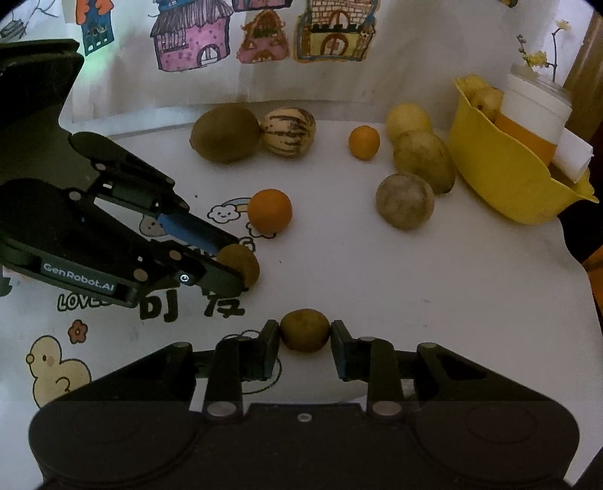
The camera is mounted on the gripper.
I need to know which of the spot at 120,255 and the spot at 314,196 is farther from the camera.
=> Ranking the spot at 120,255 and the spot at 314,196 by depth, the farther comes out as the spot at 314,196.
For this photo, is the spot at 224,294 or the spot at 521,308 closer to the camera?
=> Comparing how far the spot at 224,294 and the spot at 521,308 are from the camera, the nearer is the spot at 224,294.
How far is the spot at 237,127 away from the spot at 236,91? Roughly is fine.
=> From the spot at 237,127 to the spot at 236,91 it is 62 millimetres.
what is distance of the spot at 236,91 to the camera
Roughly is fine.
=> The spot at 236,91 has a depth from the camera of 246 millimetres.
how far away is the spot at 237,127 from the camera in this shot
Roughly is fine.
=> In this image, the depth of the spot at 237,127 is roughly 224 millimetres.
